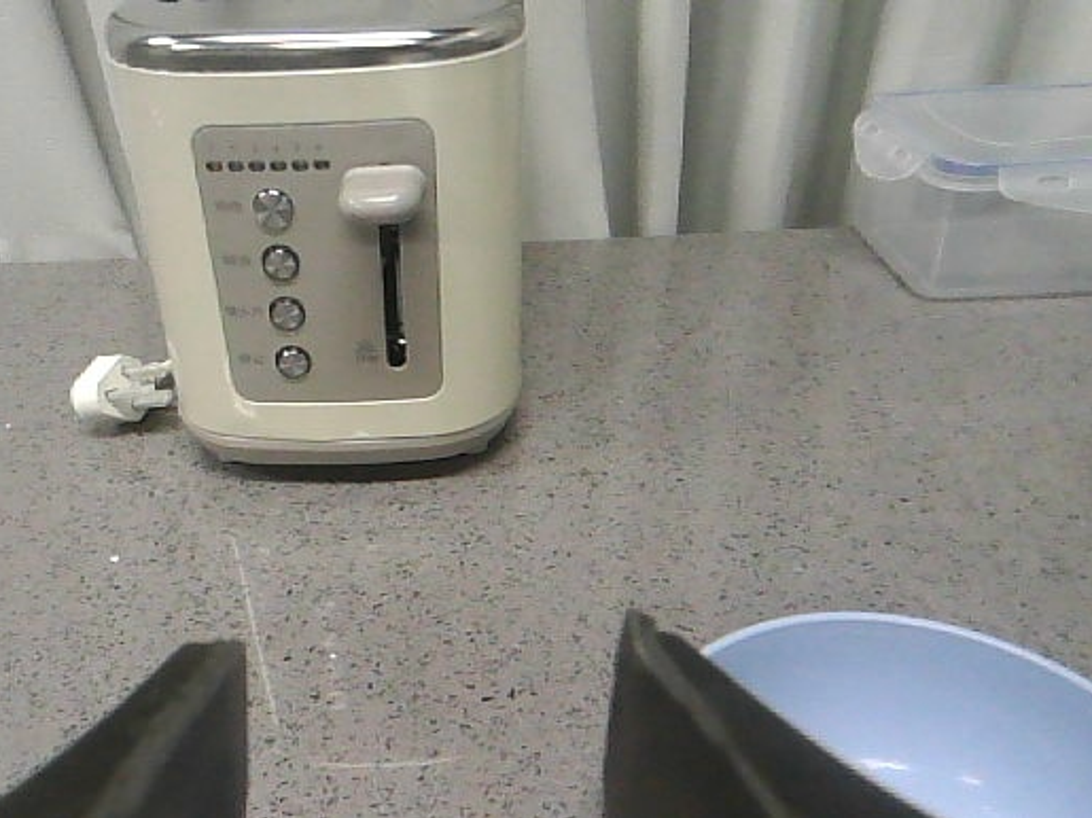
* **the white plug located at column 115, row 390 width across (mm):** 37
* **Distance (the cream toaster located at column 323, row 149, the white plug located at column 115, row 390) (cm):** 17.2
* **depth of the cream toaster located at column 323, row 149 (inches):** 13.8
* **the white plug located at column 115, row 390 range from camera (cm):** 46.7
